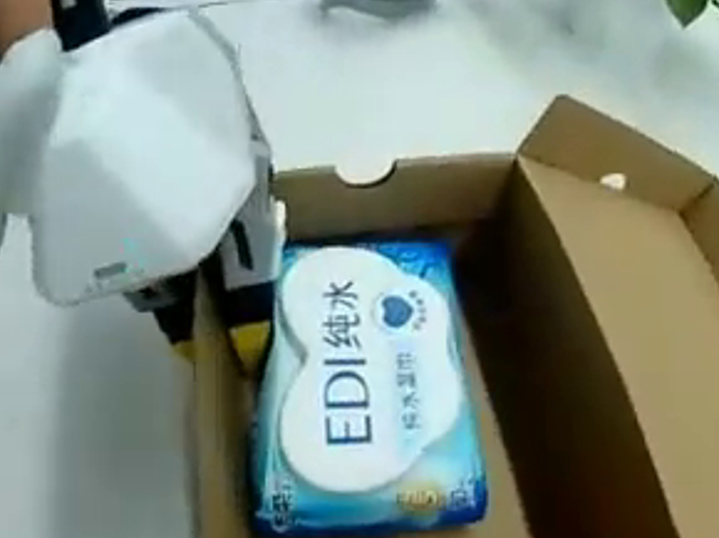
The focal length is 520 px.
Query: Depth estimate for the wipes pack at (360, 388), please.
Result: 20.2 centimetres
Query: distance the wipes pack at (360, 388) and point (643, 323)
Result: 12.6 centimetres
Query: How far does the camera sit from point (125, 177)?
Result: 11.7 centimetres
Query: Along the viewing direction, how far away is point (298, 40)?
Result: 51.0 centimetres
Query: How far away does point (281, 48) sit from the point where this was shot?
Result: 49.9 centimetres
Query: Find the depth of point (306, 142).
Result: 39.8 centimetres
